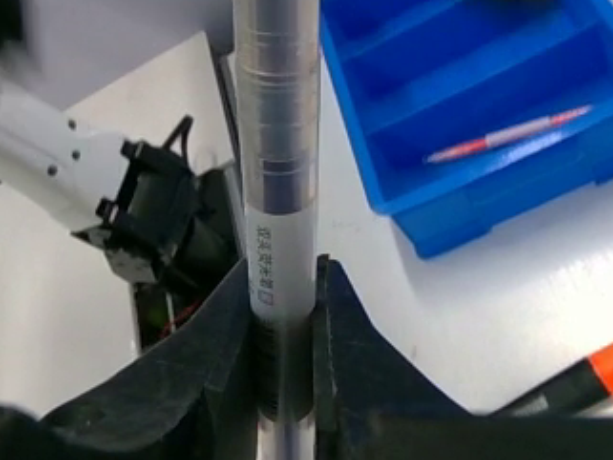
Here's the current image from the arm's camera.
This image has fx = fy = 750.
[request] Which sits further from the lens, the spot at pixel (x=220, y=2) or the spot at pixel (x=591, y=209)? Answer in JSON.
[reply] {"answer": "spot at pixel (x=220, y=2)"}
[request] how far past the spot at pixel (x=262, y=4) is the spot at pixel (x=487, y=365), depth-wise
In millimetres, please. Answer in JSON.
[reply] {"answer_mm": 420}
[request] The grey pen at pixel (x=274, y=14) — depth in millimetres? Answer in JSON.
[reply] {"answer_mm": 81}
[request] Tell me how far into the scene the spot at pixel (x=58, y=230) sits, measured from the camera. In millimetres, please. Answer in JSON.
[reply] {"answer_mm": 767}
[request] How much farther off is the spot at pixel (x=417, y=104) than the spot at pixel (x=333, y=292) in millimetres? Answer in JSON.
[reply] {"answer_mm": 502}
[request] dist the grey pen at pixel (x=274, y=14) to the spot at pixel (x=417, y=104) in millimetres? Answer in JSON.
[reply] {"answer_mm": 556}
